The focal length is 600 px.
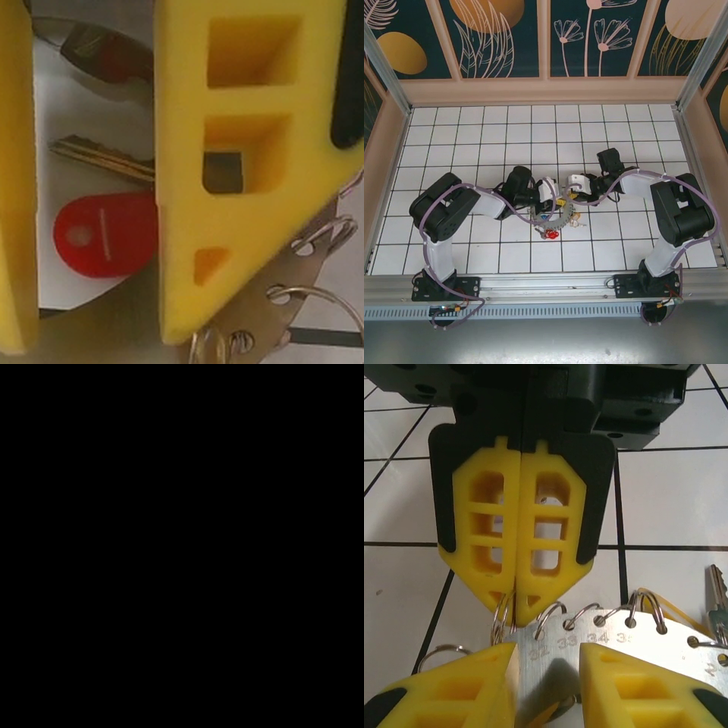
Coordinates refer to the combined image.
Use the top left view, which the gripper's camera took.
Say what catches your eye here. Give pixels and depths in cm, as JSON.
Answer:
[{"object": "red tag", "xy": [105, 234], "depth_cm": 14.0}]

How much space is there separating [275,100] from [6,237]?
3.6 cm

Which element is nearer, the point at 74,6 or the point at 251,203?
the point at 251,203

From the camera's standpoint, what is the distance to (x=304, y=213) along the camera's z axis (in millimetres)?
73

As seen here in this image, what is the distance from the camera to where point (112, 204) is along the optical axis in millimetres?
144

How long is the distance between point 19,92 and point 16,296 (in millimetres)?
31

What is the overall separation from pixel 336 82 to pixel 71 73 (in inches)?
4.21

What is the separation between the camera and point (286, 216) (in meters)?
0.073

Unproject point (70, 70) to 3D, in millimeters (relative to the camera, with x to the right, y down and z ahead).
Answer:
(-30, -29, 163)

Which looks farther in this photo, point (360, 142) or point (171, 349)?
point (171, 349)

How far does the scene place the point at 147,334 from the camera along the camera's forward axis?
0.329 feet

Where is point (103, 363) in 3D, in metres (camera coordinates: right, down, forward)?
(-0.013, 0.030, 0.096)

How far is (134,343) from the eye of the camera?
0.099 metres

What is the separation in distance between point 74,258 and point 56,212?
13 mm

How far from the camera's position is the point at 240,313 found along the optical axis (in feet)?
0.344

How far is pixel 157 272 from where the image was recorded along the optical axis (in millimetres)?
108

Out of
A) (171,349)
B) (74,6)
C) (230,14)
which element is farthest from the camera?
(74,6)

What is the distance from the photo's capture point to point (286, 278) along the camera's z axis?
11.4cm
